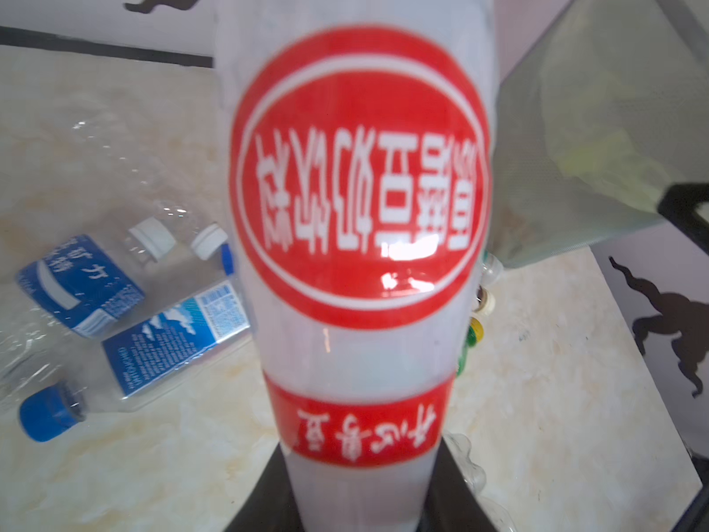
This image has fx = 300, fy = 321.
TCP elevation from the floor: 21.5 centimeters
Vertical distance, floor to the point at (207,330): 5.4 centimeters
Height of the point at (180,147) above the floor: 0.0 centimeters
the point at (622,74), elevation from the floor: 24.3 centimeters
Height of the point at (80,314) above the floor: 5.5 centimeters
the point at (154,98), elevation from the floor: 0.0 centimeters
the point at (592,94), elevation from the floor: 22.2 centimeters
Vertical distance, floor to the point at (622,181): 20.8 centimeters
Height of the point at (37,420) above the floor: 4.0 centimeters
